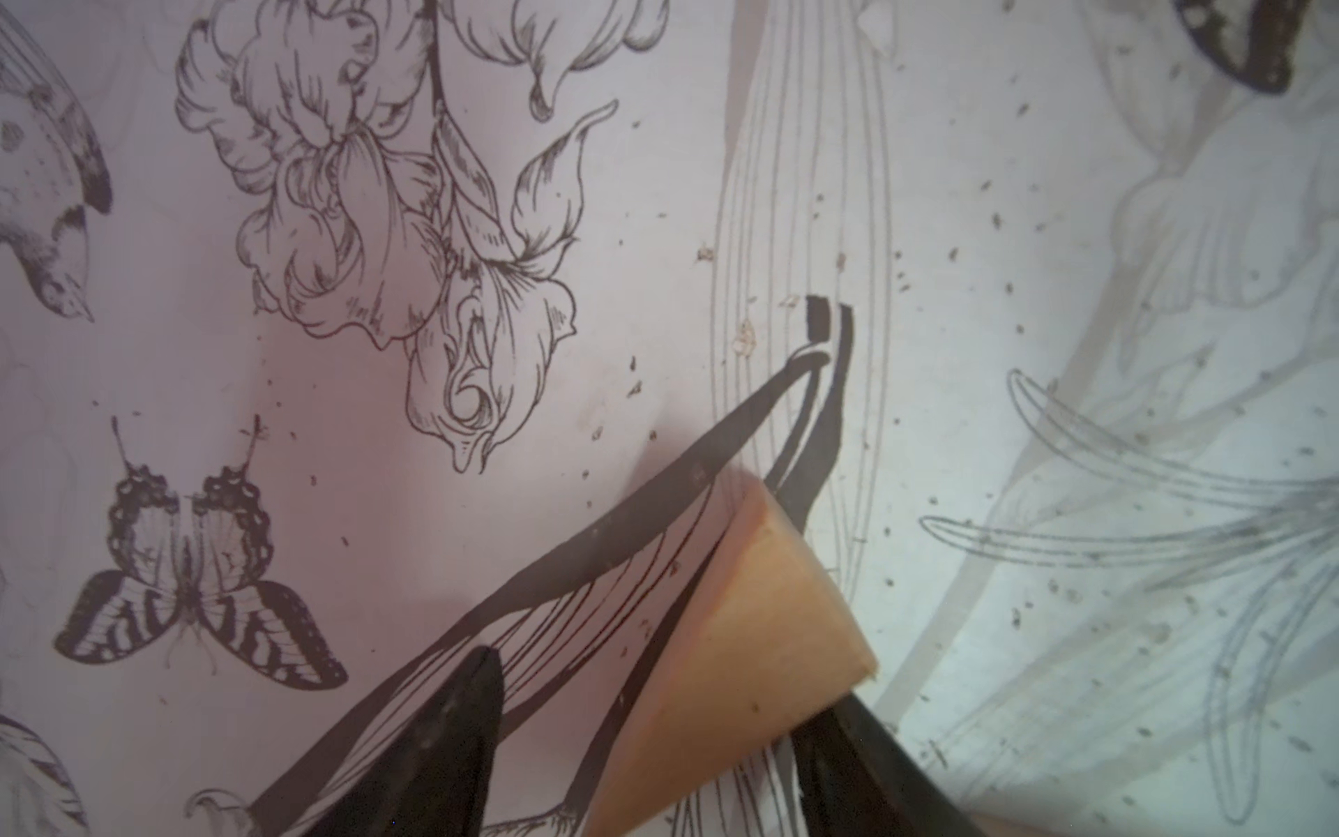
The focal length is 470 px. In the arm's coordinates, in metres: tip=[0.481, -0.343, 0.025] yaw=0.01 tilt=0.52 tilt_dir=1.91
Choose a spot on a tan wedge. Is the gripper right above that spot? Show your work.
Tan wedge: pixel (745, 630)
Where the gripper would land: (648, 676)
Error right in the picture ≈ 0.019 m
Error up in the picture ≈ 0.019 m
Picture right, in the arm's axes = (cos(yaw), sin(yaw)) = (cos(0.01), sin(0.01)) = (1.000, 0.010)
Picture up, in the arm's axes = (-sin(yaw), cos(yaw)) = (-0.010, 1.000)
Move = error right · picture right + error up · picture up = 0.019 · (1.000, 0.010) + 0.019 · (-0.010, 1.000) = (0.019, 0.019) m
Goal = tip + move = (0.481, -0.343) + (0.019, 0.019) = (0.500, -0.324) m
Length of the move = √(0.019² + 0.019²) = 0.027 m
Lined up (within 0.02 m)? 0.027 ≥ 0.02, so no
